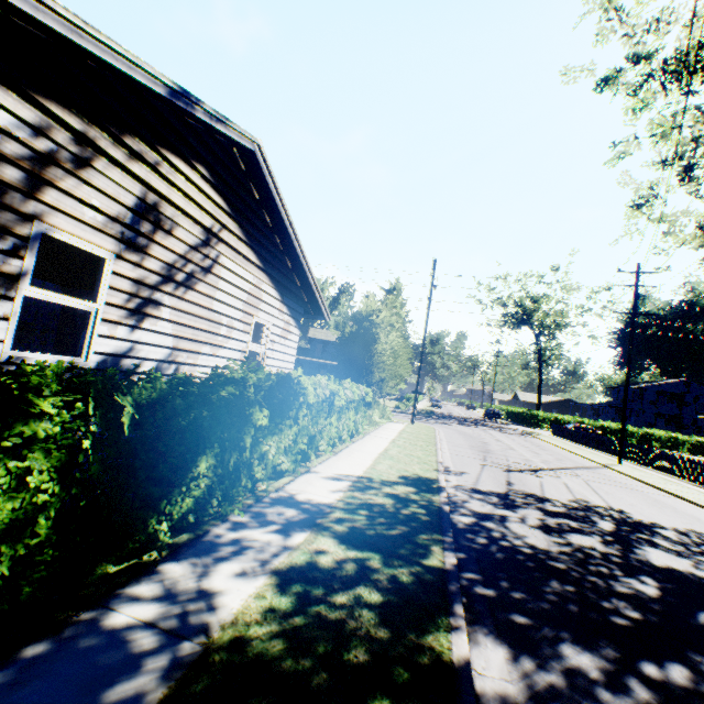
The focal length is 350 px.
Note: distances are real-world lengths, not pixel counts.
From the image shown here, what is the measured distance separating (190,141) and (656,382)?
74.1m

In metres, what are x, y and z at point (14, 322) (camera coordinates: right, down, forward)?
(-3.73, -0.32, 3.89)

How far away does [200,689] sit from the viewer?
243 centimetres

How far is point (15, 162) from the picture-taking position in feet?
12.2

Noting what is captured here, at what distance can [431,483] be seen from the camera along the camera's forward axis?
29.7 feet

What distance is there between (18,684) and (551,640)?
4.61 meters

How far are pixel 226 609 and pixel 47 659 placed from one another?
127cm

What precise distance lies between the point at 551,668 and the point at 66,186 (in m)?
7.34

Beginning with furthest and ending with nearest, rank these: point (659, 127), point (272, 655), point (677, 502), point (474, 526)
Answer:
point (659, 127) > point (677, 502) > point (474, 526) > point (272, 655)

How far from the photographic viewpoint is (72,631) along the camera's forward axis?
2742 mm

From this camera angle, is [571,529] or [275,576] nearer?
[275,576]

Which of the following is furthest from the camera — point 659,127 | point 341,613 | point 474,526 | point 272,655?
point 659,127

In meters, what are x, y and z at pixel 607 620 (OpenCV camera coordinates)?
(3.10, 3.26, 4.27)

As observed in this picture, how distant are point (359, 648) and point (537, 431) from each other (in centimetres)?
4362

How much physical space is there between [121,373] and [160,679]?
4074 millimetres

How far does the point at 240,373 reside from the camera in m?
6.10

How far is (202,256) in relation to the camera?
264 inches

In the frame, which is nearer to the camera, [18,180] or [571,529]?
[18,180]

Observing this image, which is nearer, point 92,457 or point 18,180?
point 92,457

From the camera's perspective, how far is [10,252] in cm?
378

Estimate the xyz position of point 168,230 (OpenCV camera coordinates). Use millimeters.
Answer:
(-3032, -2013, 5828)

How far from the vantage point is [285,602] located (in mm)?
3490

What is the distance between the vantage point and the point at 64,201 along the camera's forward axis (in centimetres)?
423
